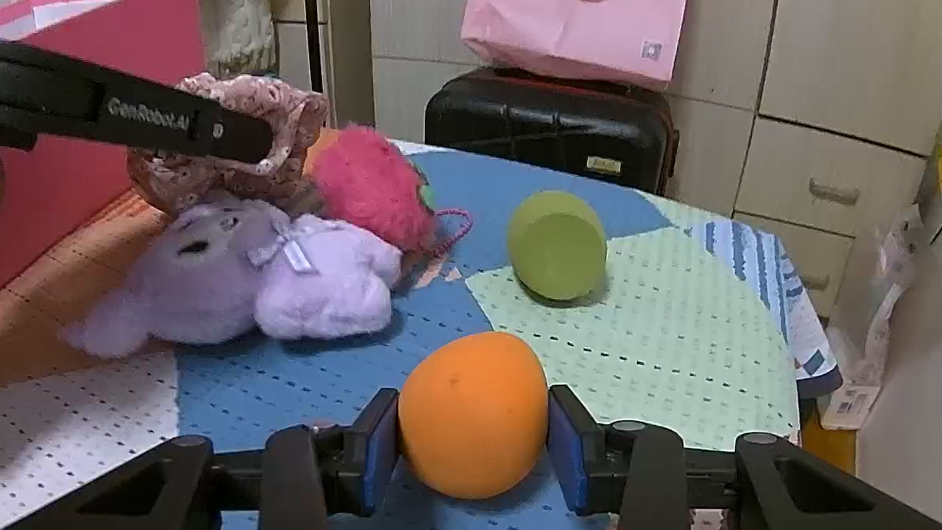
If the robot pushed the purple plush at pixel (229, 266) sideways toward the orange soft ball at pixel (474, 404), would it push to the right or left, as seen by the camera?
Right
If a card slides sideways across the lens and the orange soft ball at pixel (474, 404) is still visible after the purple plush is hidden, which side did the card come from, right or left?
Left
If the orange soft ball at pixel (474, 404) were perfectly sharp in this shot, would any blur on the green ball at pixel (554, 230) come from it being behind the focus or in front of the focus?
Behind the focus
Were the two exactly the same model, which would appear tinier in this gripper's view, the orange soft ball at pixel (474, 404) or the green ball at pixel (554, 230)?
The green ball
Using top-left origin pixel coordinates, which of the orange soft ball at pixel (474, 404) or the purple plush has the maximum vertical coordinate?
The orange soft ball
